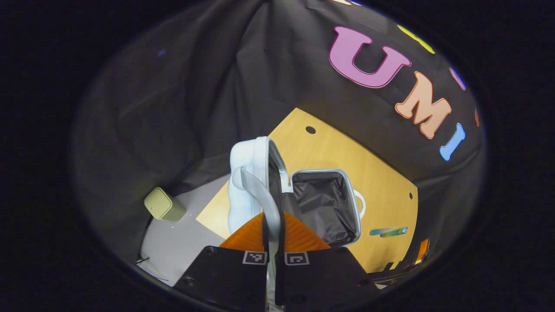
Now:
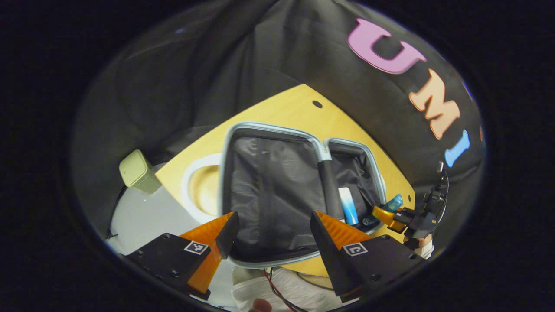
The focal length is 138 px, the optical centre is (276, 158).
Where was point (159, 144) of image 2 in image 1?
[176, 179]
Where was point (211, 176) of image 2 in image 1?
hidden
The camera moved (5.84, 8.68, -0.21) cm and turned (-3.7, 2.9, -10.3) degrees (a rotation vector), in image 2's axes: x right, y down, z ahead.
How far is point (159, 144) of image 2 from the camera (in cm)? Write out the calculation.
Match in image 1: (176, 179)
Lens distortion: too large to triangulate
Depth ≈ 64.1 cm
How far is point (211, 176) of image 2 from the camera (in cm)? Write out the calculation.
Match in image 1: hidden, so can't triangulate
Depth ≈ 23.1 cm
